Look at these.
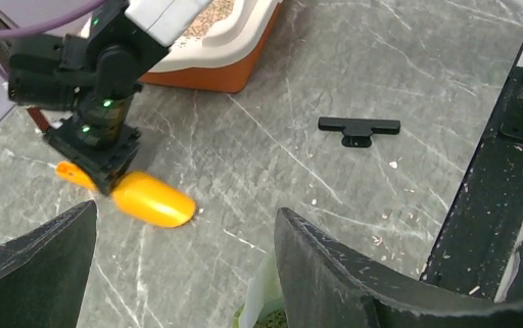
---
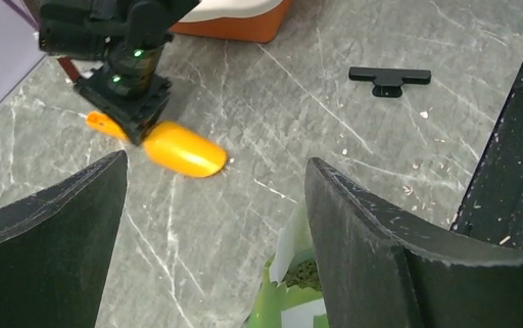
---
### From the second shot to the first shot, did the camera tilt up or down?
up

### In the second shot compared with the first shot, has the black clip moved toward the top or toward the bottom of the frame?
toward the top

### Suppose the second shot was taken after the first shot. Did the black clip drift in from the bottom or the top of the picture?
the bottom

